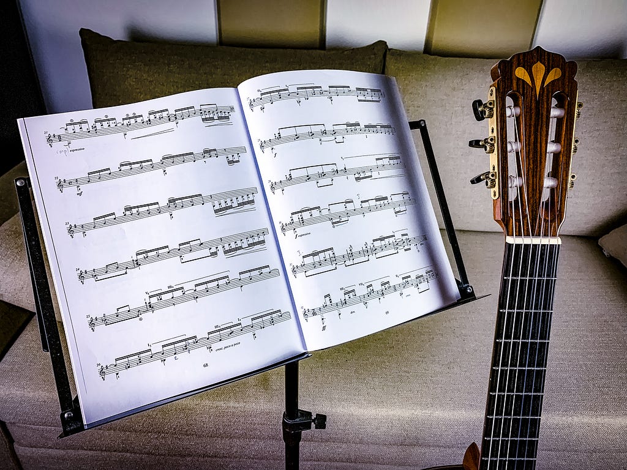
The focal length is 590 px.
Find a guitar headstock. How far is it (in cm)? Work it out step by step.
Position in the image: (530, 140)
Edges: (526, 236), (538, 46)
Size in the image = sqrt((538 - 526)^2 + (236 - 46)^2) = 190 px
Real size ≈ 20.7 cm
Depth = focal length * real size / size in the image = 590 * 20.7 / 190 = 64.3 cm
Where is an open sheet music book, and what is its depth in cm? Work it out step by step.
Position in the image: (232, 230)
Edges: (53, 274), (423, 186)
Size in the image = sqrt((423 - 53)^2 + (274 - 186)^2) = 380 px
Real size ≈ 39.5 cm
Depth = focal length * real size / size in the image = 590 * 39.5 / 380 = 61.3 cm
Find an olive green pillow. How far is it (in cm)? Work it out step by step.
Position in the image: (199, 67)
Edges: (89, 71), (385, 54)
Size in the image = sqrt((385 - 89)^2 + (71 - 54)^2) = 296 px
Real size ≈ 52.7 cm
Depth = focal length * real size / size in the image = 590 * 52.7 / 296 = 105.0 cm
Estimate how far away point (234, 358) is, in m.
0.60
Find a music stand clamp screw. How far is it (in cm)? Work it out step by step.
Position in the image: (302, 424)
Edges: (283, 429), (326, 417)
Size in the image = sqrt((326 - 283)^2 + (429 - 417)^2) = 45 px
Real size ≈ 5.3 cm
Depth = focal length * real size / size in the image = 590 * 5.3 / 45 = 69.5 cm
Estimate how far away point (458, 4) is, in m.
1.13
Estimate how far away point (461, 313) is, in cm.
97.0
